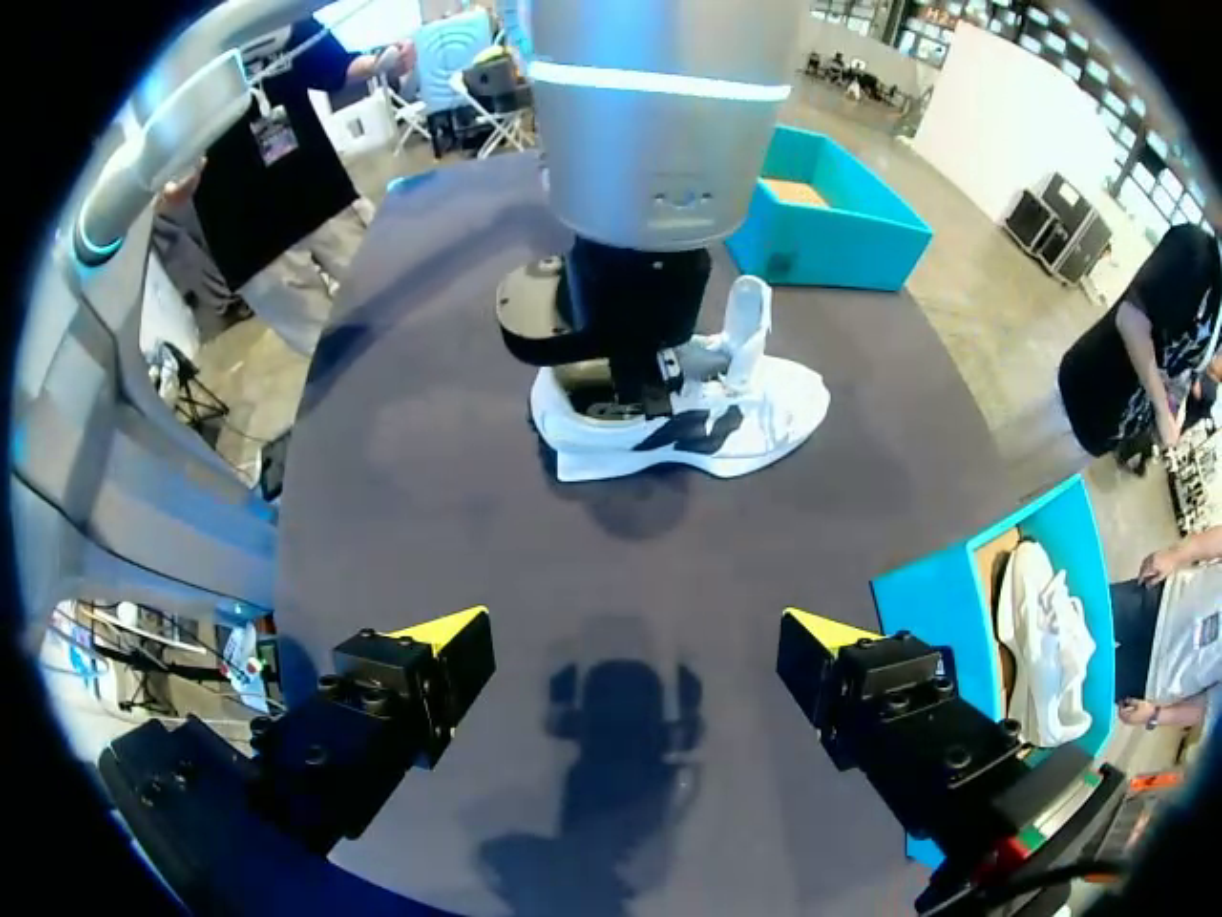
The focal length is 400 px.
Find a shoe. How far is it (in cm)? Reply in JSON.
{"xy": [745, 405], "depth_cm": 33.3}
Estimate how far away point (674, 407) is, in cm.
30.7
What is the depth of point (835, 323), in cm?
48.7
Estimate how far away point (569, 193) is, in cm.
12.8
